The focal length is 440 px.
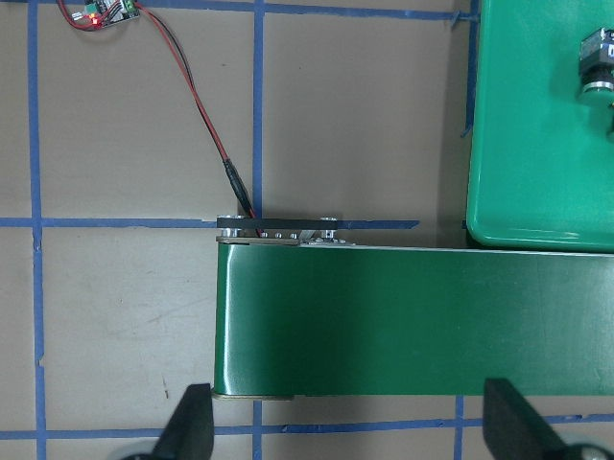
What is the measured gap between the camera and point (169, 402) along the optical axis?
1.653ft

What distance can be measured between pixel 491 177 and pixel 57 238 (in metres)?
0.493

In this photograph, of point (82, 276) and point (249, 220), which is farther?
point (82, 276)

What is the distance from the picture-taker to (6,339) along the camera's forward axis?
0.486 metres

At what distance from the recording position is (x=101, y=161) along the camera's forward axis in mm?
484

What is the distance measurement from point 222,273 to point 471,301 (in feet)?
0.824

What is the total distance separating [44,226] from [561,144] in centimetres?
59.3

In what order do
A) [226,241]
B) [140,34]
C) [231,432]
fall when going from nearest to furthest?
[226,241], [140,34], [231,432]

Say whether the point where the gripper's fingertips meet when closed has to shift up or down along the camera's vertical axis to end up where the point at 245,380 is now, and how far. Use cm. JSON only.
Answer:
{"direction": "down", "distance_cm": 8.8}

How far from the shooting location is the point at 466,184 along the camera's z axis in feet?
1.700

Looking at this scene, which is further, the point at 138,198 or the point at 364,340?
the point at 138,198

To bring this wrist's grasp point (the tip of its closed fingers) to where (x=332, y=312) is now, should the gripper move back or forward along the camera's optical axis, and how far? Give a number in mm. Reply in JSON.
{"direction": "forward", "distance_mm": 278}

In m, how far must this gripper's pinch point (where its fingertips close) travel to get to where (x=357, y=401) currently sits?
0.389

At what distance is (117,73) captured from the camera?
48.0 cm

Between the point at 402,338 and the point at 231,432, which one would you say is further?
the point at 231,432

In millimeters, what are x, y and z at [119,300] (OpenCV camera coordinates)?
(-211, 76, 494)

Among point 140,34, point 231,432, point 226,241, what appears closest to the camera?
point 226,241

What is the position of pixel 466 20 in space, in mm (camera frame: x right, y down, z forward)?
(180, -242, 508)

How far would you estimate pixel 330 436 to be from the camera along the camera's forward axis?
1.706ft

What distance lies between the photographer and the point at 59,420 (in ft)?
1.626

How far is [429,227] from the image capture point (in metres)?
0.517

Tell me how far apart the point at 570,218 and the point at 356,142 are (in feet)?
0.887

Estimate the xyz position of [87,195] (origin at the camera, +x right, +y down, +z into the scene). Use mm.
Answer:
(-242, -39, 485)

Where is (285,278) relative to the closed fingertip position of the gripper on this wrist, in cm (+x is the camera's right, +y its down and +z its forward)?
(-3.6, -1.2, 27.3)

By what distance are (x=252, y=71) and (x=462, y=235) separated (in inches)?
11.97

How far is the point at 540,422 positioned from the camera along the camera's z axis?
4.57 inches

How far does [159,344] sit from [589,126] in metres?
0.558
